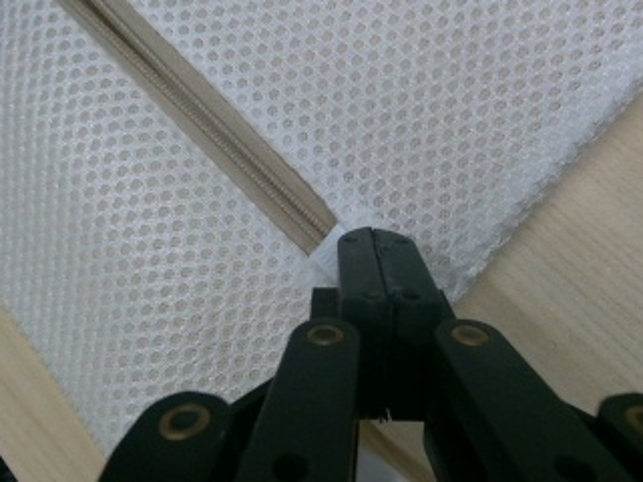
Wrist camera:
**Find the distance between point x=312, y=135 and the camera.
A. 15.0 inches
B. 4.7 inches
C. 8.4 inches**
B. 4.7 inches

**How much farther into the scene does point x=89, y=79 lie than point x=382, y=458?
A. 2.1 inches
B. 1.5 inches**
B. 1.5 inches

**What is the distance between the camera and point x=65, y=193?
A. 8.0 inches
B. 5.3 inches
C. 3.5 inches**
B. 5.3 inches

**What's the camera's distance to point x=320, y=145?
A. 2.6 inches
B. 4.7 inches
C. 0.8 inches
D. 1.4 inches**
B. 4.7 inches

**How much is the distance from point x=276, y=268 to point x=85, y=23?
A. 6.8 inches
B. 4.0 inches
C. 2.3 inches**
B. 4.0 inches

